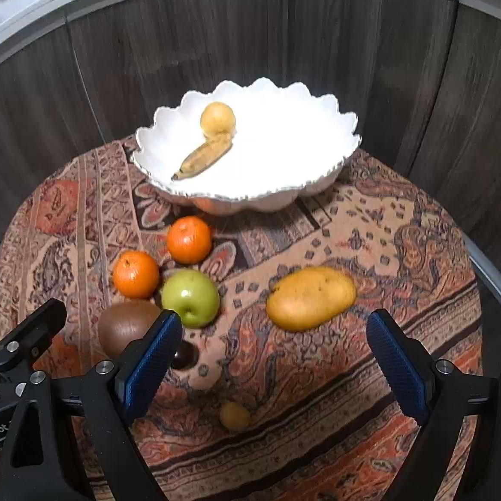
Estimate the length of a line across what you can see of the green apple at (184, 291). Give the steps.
Actual size ≈ 5.1 cm
Edges: (167, 277), (216, 317)
Size in pixels = sqrt((216 - 167)^2 + (317 - 277)^2) = 63 px
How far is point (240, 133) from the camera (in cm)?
38.5
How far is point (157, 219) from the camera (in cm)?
29.5
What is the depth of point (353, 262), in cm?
25.6
